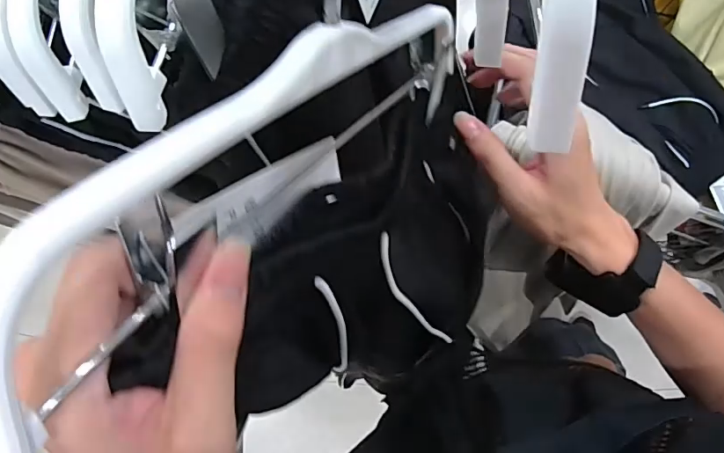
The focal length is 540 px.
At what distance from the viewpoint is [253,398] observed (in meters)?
0.216

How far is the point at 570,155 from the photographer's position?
1.023 ft

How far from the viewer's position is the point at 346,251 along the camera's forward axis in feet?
0.834

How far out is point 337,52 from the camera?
21.1 centimetres

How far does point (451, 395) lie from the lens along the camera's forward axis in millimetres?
402

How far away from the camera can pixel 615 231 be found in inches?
12.90

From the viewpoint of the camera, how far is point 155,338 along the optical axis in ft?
0.493

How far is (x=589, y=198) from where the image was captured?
1.059ft

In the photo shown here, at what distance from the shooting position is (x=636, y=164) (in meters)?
0.597
